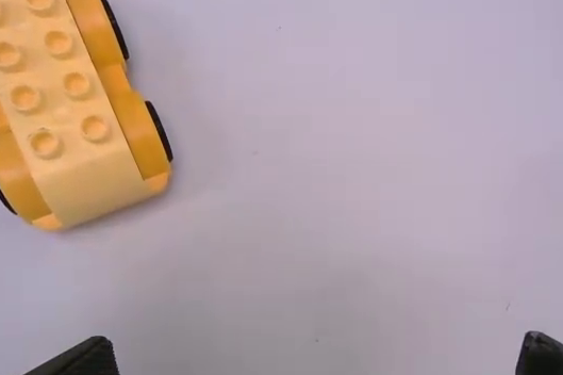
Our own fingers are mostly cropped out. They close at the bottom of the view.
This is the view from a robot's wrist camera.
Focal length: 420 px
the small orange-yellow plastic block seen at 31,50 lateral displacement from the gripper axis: Left 95 mm.
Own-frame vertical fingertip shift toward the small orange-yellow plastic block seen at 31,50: Up.
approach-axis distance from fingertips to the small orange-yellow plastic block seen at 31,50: 76 mm.
